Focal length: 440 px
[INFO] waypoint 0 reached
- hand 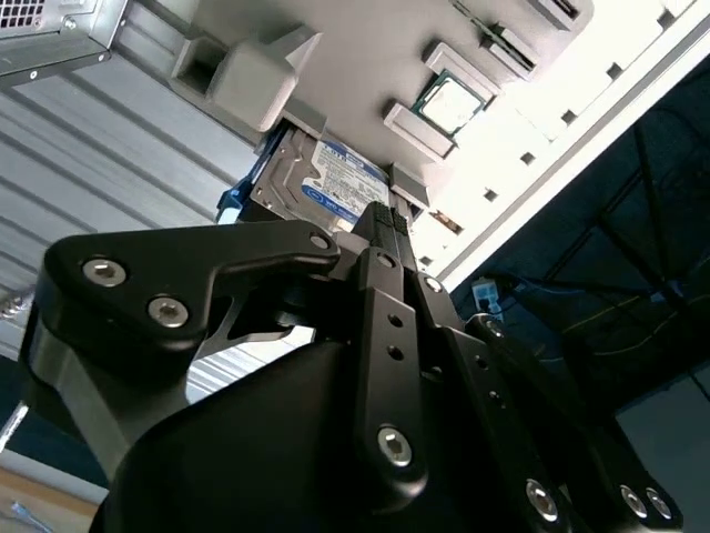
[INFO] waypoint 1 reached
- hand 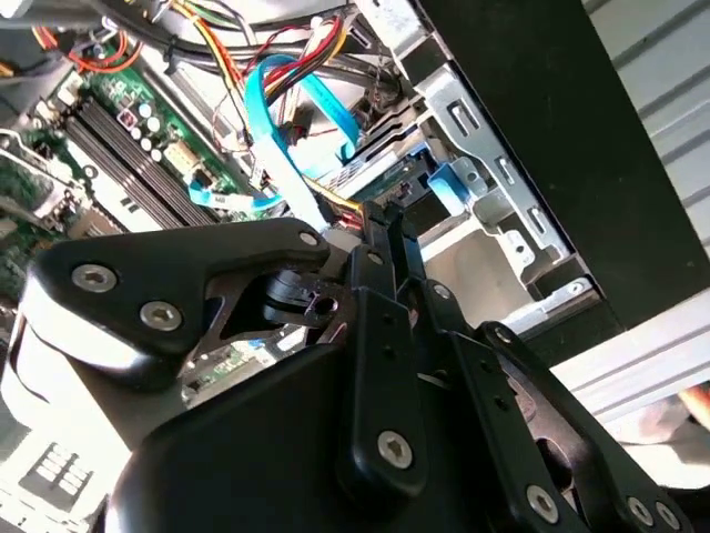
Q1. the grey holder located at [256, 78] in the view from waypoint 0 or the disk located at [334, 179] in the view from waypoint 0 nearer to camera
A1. grey holder

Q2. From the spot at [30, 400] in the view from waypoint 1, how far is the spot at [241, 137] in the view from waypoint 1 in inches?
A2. 9.7

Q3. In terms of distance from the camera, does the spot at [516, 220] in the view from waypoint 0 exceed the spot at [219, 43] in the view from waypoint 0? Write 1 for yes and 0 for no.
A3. 1

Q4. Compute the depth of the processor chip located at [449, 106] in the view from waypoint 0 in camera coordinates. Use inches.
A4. 12.1

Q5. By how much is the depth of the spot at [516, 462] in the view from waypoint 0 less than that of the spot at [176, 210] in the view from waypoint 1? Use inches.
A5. 9.7

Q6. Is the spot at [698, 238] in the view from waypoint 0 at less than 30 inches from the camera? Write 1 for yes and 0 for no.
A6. 0

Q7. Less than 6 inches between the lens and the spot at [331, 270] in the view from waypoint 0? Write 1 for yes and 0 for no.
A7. 1

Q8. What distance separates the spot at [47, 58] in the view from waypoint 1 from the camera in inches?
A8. 10.9

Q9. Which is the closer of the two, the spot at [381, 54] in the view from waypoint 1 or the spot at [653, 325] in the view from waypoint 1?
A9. spot at [381, 54] in the view from waypoint 1

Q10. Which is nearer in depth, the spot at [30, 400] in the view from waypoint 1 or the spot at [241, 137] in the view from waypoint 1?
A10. spot at [30, 400] in the view from waypoint 1

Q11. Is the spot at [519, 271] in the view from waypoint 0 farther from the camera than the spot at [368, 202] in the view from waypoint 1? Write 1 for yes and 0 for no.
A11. 1

